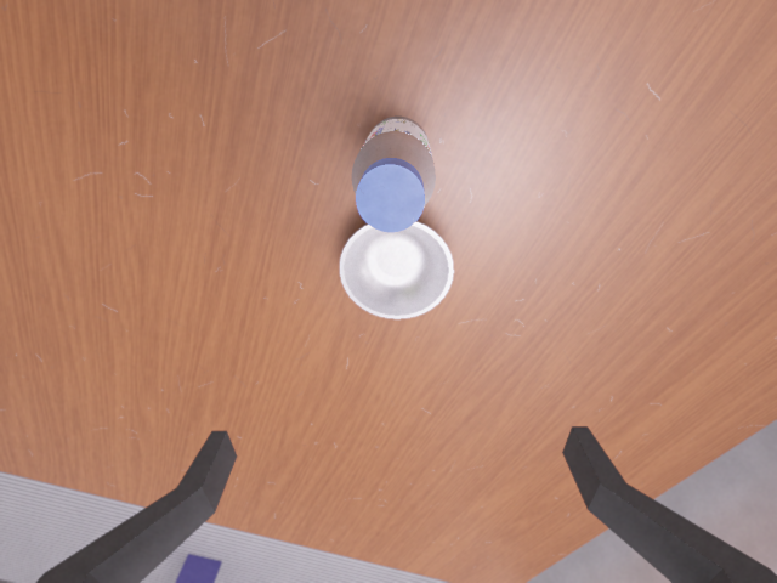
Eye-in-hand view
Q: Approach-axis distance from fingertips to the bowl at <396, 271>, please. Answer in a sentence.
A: The approach-axis offset between the TCP and the bowl at <396, 271> is 7.5 inches.
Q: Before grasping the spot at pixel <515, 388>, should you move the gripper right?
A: yes
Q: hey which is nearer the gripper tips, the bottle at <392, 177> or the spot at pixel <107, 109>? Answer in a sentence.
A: The jaws are nearer to one of the bottle at <392, 177> and the spot at pixel <107, 109>, namely the bottle at <392, 177>.
